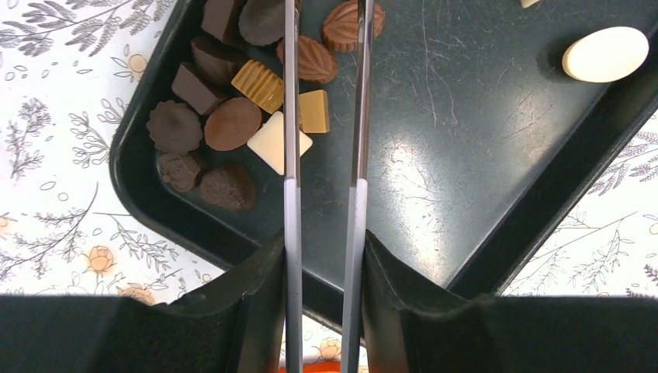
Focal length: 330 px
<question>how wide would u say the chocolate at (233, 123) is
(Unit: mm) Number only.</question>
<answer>24</answer>
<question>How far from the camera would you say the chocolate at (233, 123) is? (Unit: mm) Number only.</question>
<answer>186</answer>
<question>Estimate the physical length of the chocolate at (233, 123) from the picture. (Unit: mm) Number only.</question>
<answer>35</answer>
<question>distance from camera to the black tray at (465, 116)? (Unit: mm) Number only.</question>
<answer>202</answer>
